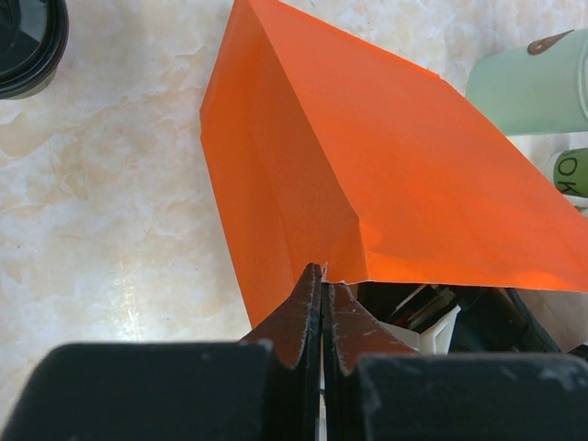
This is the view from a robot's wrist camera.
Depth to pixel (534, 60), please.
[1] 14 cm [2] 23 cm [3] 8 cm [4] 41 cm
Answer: [4]
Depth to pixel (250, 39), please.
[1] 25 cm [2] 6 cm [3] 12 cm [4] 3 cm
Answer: [1]
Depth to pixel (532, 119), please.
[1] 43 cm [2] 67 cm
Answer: [1]
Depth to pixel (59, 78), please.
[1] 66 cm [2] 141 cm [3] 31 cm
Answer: [3]
